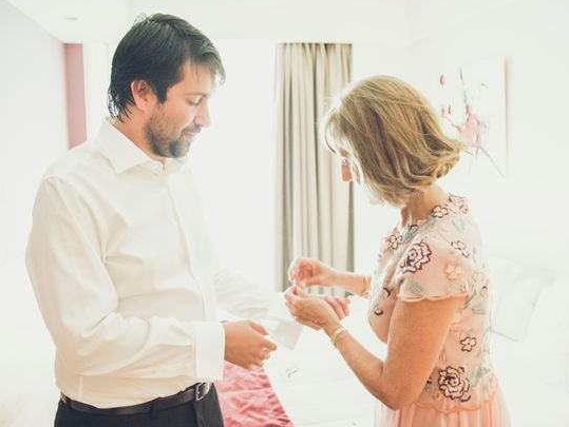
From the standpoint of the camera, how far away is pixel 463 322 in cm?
116

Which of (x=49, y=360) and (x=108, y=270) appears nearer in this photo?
(x=108, y=270)

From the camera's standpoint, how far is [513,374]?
2.27 m

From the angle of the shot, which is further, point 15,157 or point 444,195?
point 15,157

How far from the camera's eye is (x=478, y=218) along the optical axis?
339 cm

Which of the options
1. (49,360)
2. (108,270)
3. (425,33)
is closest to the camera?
(108,270)

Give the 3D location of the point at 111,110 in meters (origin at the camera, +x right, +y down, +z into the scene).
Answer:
(-0.45, -0.27, 1.34)

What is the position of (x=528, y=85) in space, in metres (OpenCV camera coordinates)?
(1.43, -0.75, 2.94)

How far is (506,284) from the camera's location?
2763 millimetres

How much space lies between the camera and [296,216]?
4.45m

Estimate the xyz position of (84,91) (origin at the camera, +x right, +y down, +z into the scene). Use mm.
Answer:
(-1648, -1011, 4282)

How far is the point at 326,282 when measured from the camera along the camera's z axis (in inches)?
66.4

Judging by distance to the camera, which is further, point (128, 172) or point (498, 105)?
point (498, 105)

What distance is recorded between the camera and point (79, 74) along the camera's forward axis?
4.27 m

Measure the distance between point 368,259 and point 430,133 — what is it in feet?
11.1

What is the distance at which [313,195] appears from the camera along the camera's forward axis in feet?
14.6

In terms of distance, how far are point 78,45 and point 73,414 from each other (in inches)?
149

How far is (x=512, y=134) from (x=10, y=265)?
307 cm

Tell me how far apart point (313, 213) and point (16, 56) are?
2478mm

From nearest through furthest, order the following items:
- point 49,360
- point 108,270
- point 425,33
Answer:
point 108,270, point 49,360, point 425,33

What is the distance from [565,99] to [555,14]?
0.47 metres

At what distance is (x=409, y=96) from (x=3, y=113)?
265cm

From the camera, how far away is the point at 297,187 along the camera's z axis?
14.5ft
